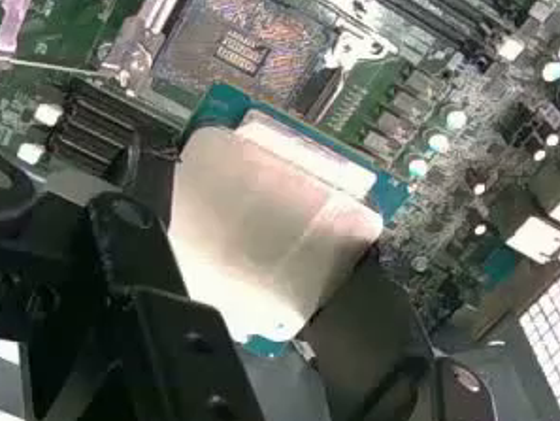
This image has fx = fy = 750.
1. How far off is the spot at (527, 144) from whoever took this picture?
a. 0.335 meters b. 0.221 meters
a. 0.335 meters
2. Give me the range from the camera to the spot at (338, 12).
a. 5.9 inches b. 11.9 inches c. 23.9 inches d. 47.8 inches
b. 11.9 inches
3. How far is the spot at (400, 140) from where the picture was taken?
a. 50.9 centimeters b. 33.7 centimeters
b. 33.7 centimeters
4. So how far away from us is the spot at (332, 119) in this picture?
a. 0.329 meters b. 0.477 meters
a. 0.329 meters
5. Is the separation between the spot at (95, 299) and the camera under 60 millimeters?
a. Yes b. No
b. No
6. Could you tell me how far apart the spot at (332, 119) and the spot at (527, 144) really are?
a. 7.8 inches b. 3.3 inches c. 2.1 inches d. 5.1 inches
b. 3.3 inches
